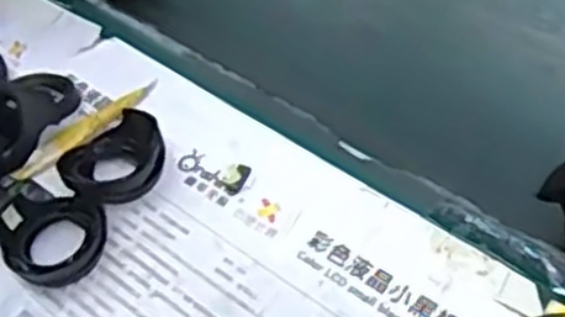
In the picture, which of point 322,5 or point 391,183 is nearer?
point 391,183

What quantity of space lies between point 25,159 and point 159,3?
0.18 meters

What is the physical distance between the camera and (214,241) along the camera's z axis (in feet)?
1.85

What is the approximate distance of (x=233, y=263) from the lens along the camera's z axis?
1.808ft

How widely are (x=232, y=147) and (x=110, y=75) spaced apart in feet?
0.41

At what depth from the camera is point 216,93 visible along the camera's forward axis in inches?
25.25

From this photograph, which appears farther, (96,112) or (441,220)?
(96,112)

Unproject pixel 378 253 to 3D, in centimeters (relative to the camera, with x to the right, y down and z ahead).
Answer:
(5.9, 5.8, 54.1)

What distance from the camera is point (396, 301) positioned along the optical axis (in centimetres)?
51.7

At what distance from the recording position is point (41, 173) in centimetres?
62.0

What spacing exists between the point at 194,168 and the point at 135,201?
4.6cm

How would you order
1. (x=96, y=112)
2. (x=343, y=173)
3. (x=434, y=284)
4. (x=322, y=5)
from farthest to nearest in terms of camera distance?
1. (x=322, y=5)
2. (x=96, y=112)
3. (x=343, y=173)
4. (x=434, y=284)

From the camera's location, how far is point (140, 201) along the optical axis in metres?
0.59

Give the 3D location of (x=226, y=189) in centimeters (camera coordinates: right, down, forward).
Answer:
(-3.7, 2.0, 58.5)

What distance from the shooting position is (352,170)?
580 millimetres

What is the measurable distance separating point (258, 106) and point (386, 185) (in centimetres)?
11.5

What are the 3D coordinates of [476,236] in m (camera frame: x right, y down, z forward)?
(0.118, 0.047, 0.531)

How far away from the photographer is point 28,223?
1.903 feet

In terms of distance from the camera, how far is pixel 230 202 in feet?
1.90

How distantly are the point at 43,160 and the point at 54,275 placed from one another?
0.10m

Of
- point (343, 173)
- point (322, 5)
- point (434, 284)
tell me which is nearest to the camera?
point (434, 284)

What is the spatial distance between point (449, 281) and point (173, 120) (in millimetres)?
235

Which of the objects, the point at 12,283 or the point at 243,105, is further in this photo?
the point at 243,105
